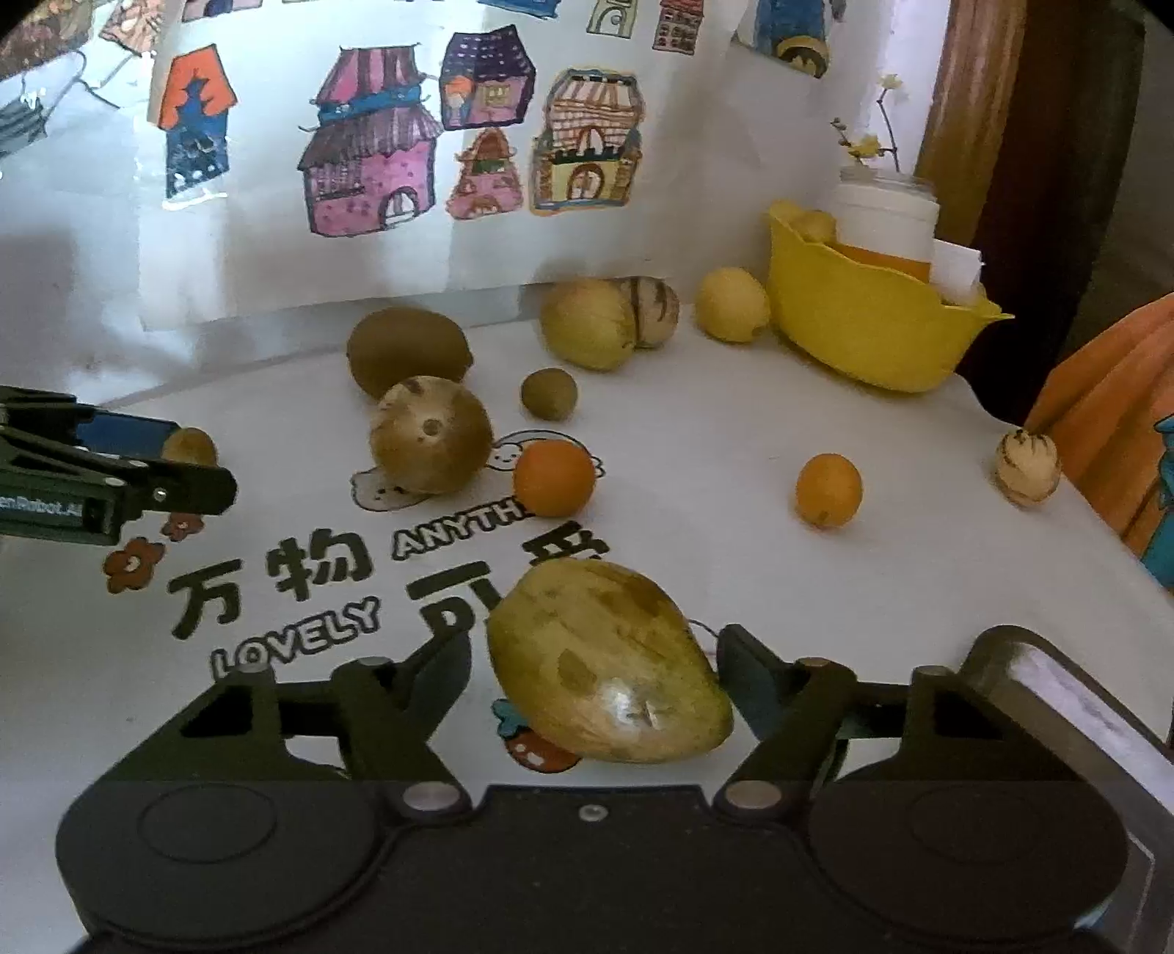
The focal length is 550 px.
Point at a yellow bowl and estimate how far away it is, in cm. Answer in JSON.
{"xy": [866, 330], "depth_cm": 32.7}
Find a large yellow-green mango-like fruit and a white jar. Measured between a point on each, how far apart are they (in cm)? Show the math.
Large yellow-green mango-like fruit: pixel (608, 660), depth ≈ 11.7 cm
White jar: pixel (883, 212), depth ≈ 30.4 cm
Difference across the image ≈ 31.1 cm
Depth difference = 30.4 - 11.7 = 18.7 cm
Total distance = √(difference across the image² + depth difference²) = √(31.1² + 18.7²) = 36.3 cm
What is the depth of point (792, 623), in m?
0.20
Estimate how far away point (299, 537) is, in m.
0.20
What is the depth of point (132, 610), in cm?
15.1
